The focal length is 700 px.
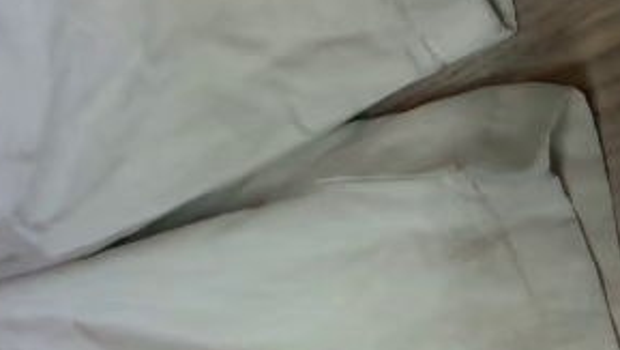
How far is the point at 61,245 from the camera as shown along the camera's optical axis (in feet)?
1.162

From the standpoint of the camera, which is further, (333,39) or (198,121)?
(198,121)

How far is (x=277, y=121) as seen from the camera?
0.278 meters

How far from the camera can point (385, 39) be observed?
0.806 feet

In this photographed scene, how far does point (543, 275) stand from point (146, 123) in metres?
0.173

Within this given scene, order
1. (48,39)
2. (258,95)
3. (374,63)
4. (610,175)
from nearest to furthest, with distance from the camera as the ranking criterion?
1. (610,175)
2. (374,63)
3. (258,95)
4. (48,39)

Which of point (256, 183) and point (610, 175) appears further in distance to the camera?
point (256, 183)

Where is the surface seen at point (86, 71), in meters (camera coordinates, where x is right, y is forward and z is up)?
(-0.090, 0.310, 0.043)

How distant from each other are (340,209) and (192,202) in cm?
6.9

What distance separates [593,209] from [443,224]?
5.7 centimetres

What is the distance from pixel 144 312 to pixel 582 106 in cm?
22.1

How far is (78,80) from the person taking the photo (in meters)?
0.314

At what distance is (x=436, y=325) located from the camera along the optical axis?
280 millimetres

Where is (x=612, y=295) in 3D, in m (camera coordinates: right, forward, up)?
(0.112, 0.244, -0.045)

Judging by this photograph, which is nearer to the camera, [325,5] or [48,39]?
[325,5]

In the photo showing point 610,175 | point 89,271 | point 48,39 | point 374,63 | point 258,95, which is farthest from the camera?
point 89,271

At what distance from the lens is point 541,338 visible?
262 millimetres

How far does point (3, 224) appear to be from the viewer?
367mm

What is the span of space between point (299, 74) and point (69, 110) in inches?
4.44

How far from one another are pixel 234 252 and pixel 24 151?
0.109m

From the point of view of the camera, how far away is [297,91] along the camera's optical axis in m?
0.270

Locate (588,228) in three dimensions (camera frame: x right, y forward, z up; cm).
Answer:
(10.0, 23.9, -2.0)

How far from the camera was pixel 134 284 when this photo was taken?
34.0 centimetres
